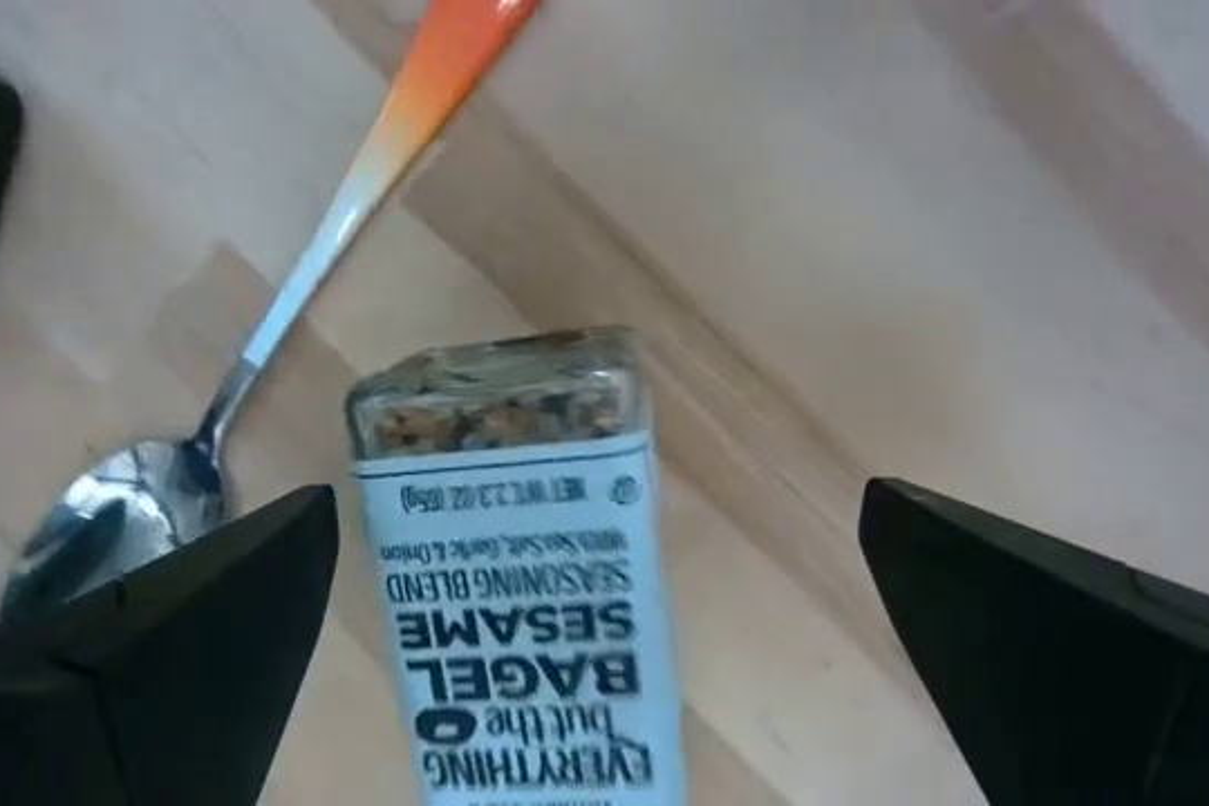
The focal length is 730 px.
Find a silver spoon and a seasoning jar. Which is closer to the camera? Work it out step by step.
Silver spoon: at (142, 504), depth ≈ 13.9 cm
Seasoning jar: at (500, 428), depth ≈ 9.7 cm
Compare the depths: 9.7 < 13.9
Closer: seasoning jar
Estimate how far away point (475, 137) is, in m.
0.130
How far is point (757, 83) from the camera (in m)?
0.122
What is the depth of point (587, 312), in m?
0.134
